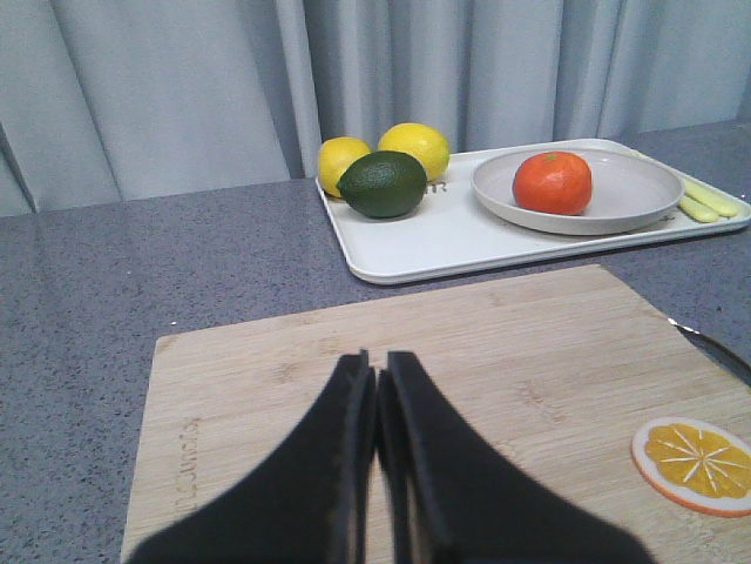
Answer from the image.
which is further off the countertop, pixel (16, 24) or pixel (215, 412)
Pixel (16, 24).

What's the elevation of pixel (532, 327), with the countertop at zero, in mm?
16 millimeters.

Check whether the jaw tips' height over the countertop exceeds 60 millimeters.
Yes.

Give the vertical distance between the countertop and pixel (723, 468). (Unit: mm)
20 millimeters.

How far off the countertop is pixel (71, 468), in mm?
0 millimeters.

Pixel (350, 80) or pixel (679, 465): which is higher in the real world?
Pixel (350, 80).

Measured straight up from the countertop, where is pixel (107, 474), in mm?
0 millimeters.

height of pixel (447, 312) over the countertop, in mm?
16 millimeters.

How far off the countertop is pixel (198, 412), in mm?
17 millimeters.

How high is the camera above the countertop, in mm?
240 millimeters.

